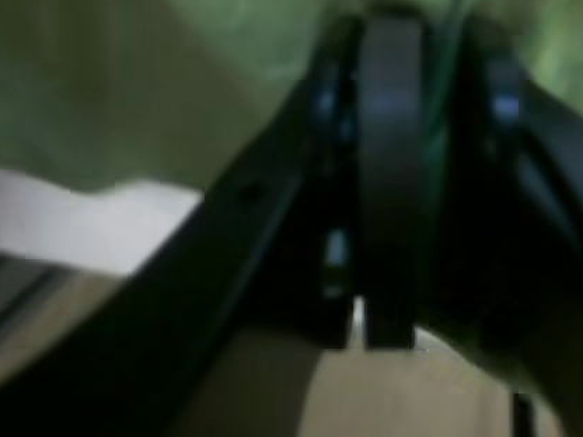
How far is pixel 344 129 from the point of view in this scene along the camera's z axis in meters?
0.093

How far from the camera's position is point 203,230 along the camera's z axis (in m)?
0.080

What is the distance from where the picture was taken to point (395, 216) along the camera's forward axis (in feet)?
0.291

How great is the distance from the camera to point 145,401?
60 millimetres

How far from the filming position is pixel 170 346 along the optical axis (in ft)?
0.214

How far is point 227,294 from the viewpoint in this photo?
0.230ft

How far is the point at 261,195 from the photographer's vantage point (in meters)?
0.084
